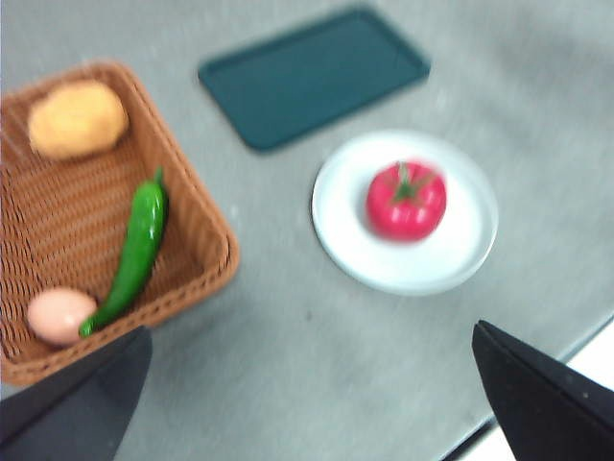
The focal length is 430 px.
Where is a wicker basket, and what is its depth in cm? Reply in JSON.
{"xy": [206, 240], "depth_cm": 38.7}
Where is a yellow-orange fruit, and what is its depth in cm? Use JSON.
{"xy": [80, 116], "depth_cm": 42.0}
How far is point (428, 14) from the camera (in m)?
0.625
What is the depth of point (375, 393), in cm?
36.9
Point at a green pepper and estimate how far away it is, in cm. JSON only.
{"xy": [139, 246], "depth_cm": 38.7}
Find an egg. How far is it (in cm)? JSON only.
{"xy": [59, 315], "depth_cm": 34.4}
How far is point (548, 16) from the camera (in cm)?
63.2
